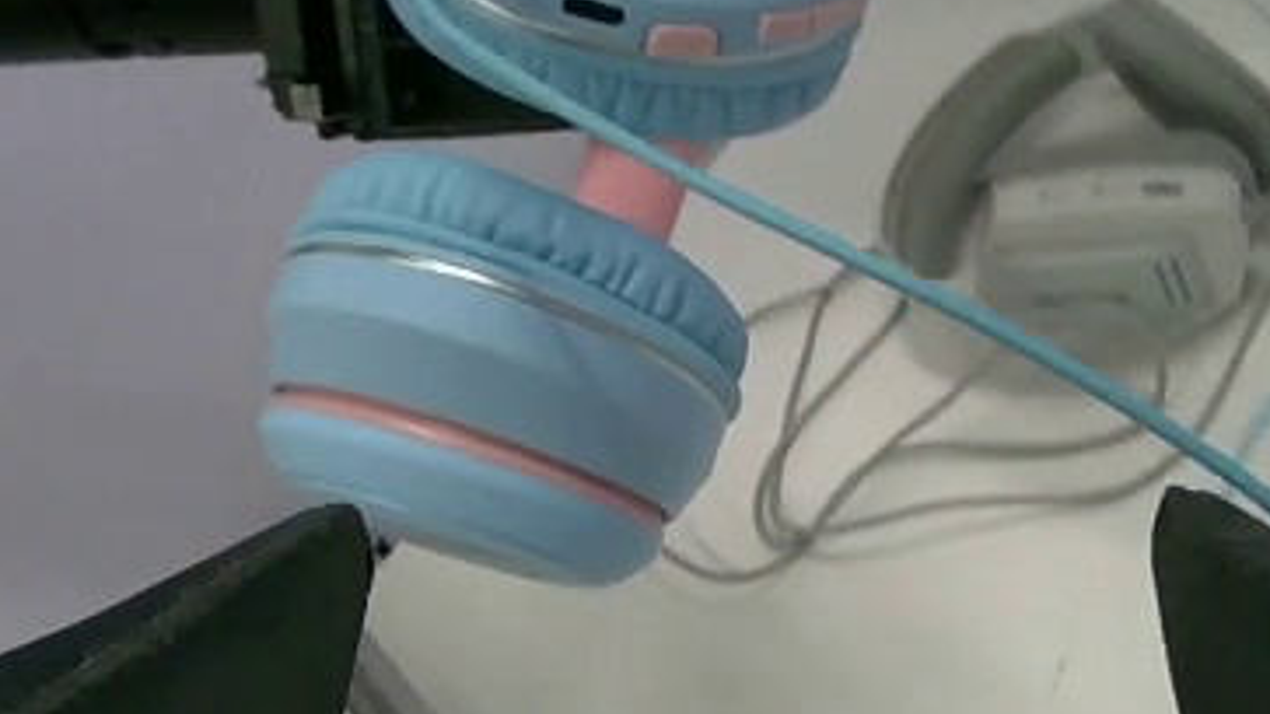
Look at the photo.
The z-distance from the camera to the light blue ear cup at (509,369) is 20.9cm.
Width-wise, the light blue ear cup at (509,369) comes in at 7.5cm.
